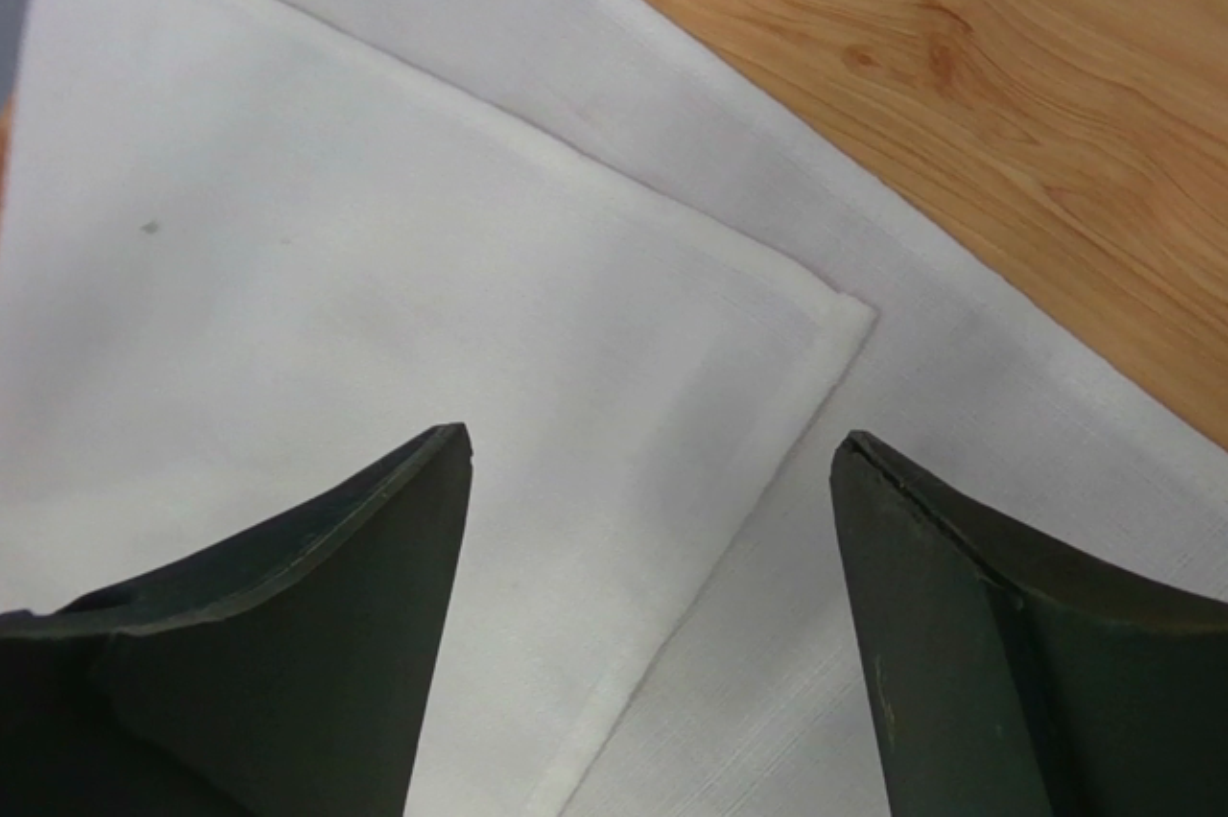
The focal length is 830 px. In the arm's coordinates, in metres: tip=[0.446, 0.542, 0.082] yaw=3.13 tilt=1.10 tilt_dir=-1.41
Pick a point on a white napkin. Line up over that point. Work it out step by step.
White napkin: pixel (321, 265)
Going straight down, the gripper lands at: (725, 465)
Gap right in the image: about -0.126 m
Gap up in the image: about 0.064 m
Image right, in the arm's axes = (cos(yaw), sin(yaw)) = (cos(3.13), sin(3.13)) = (-1.000, 0.012)
Image up, in the arm's axes = (-sin(yaw), cos(yaw)) = (-0.012, -1.000)
Move = gap right * image right + gap up * image up = -0.126 * (-1.000, 0.012) + 0.064 * (-0.012, -1.000) = (0.125, -0.066) m
Target = tip + move = (0.446, 0.542) + (0.125, -0.066) = (0.571, 0.476) m
Length of the move = sqrt(0.125^2 + (-0.066)^2) = 0.141 m
Lined up to begin with (within 0.02 m)? 0.141 >= 0.02, so no
